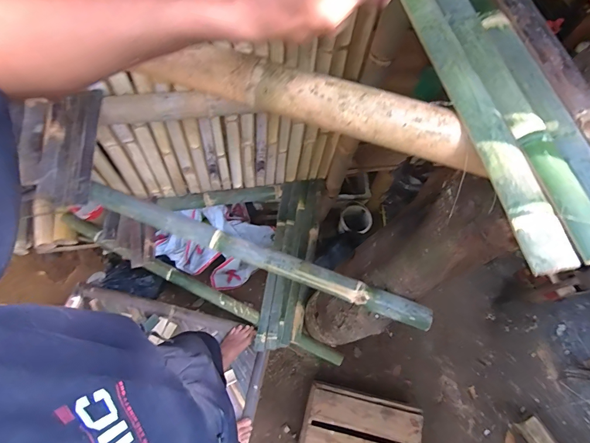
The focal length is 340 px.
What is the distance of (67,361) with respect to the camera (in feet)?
0.80

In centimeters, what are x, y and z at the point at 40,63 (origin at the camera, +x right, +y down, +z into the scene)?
(-19.1, -11.9, 25.5)

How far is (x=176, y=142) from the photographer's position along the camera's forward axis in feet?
3.96

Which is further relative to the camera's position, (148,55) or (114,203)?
(114,203)

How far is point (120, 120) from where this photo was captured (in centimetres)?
97.3

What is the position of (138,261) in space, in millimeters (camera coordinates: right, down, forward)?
(-635, 163, 1379)

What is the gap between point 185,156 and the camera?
1.31m

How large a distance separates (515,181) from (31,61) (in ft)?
1.38

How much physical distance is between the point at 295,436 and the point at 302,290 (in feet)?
3.17

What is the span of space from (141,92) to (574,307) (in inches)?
99.82

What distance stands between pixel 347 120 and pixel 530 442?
2227 millimetres

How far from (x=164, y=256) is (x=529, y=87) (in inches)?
74.08

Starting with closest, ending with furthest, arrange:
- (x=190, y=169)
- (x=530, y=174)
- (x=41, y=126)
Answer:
(x=530, y=174)
(x=41, y=126)
(x=190, y=169)

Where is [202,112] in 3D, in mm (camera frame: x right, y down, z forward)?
(-270, -318, 989)

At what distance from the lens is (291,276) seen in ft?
2.59

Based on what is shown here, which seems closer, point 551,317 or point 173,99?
point 173,99

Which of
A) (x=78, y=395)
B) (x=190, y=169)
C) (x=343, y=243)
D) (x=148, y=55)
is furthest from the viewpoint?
(x=343, y=243)

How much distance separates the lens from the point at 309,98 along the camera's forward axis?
37.5 cm

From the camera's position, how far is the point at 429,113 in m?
0.37

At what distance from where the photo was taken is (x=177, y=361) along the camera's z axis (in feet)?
1.91

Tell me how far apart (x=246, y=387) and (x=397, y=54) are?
124.7 cm

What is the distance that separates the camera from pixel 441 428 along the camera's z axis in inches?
72.57

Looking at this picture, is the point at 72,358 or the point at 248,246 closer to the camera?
the point at 72,358
